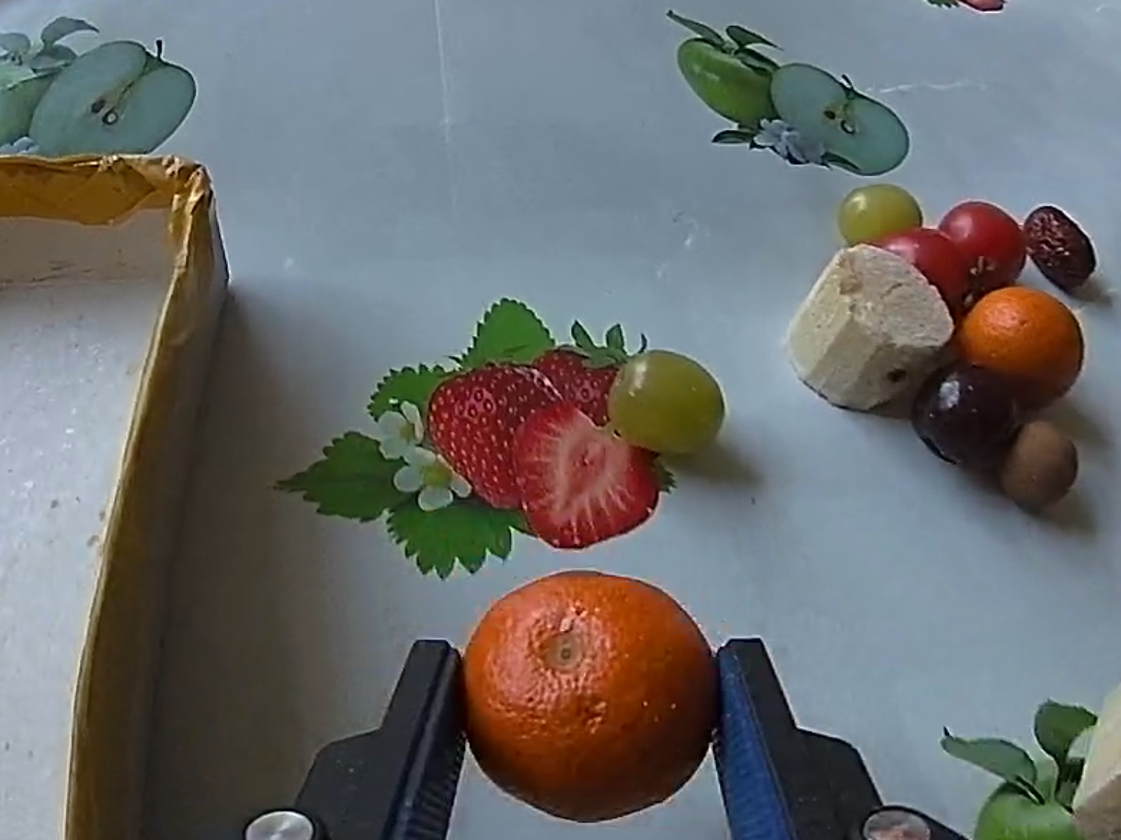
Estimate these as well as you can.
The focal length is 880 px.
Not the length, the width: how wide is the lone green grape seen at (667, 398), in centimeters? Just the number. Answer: 2.7
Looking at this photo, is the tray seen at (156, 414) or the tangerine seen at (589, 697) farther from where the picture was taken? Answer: tray
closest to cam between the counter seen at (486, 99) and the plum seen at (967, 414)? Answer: plum
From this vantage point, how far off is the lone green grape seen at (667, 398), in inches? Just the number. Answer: 7.7
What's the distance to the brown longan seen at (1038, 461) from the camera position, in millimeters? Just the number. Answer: 197
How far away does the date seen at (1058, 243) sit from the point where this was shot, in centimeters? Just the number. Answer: 25.6
